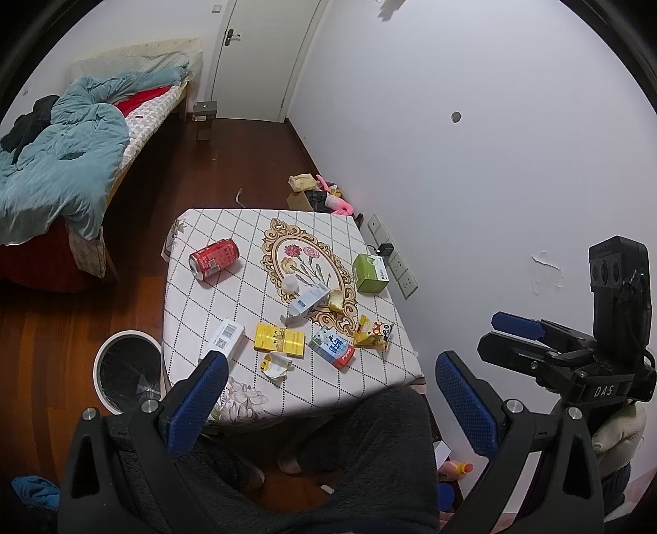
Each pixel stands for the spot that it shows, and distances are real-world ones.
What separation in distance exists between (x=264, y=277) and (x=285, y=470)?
0.64 meters

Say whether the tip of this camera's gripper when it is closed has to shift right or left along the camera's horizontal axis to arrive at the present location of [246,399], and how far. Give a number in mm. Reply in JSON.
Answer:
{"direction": "left", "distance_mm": 158}

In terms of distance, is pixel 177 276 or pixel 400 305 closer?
pixel 177 276

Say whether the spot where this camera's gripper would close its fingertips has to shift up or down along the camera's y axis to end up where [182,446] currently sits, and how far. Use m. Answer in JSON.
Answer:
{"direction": "down", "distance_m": 0.023}

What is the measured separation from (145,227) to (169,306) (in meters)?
0.92

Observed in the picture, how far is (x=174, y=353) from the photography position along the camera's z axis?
40.9cm

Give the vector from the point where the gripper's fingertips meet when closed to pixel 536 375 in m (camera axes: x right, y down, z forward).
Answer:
(0.118, 0.021, -0.031)

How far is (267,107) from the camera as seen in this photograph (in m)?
2.22

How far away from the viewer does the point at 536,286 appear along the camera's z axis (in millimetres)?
544

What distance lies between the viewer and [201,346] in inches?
17.32

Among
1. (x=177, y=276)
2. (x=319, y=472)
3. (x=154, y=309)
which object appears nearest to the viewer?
(x=177, y=276)

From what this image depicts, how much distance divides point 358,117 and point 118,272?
1.50m

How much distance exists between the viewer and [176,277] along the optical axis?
1.660 feet

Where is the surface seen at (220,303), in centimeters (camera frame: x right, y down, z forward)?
(-24.1, 5.5, 51.1)

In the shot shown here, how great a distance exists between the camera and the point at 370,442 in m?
0.41

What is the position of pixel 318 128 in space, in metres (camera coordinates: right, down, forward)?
(-0.093, -1.164, 1.701)

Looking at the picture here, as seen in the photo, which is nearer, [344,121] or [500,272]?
[500,272]

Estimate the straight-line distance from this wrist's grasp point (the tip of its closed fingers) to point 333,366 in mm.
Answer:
412

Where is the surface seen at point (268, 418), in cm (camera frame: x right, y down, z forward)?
(-11.9, 26.8, 41.8)

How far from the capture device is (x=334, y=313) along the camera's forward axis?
0.60 m

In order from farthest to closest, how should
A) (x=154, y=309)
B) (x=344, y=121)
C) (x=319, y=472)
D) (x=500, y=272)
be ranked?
(x=344, y=121), (x=154, y=309), (x=500, y=272), (x=319, y=472)

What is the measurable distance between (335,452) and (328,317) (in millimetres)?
333

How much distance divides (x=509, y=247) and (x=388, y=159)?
698 millimetres

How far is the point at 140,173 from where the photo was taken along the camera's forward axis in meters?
1.26

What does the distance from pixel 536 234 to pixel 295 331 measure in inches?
27.56

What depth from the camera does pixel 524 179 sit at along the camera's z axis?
20.97 inches

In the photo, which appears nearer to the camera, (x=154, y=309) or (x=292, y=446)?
(x=292, y=446)
